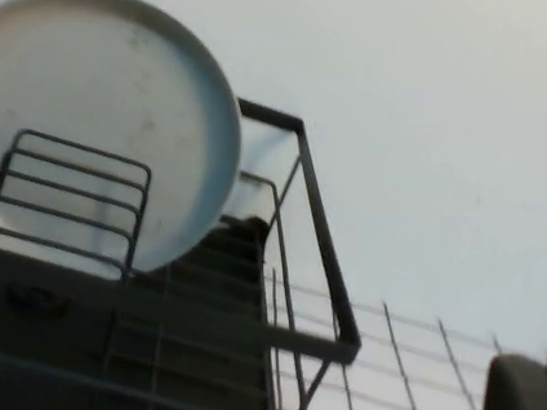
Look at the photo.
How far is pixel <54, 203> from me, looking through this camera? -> 43.4 centimetres
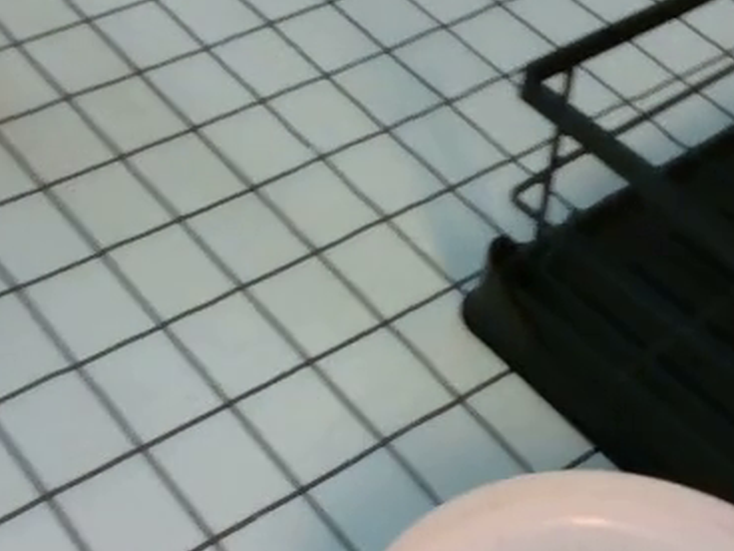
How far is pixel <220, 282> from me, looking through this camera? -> 48.1 centimetres
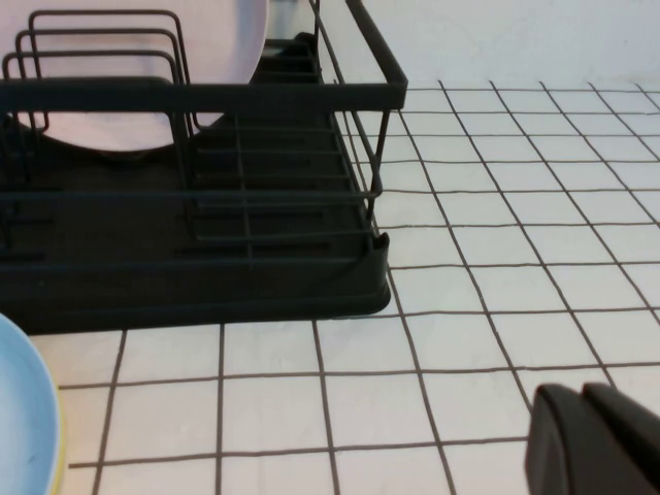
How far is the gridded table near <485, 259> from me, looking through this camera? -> 32.7 centimetres
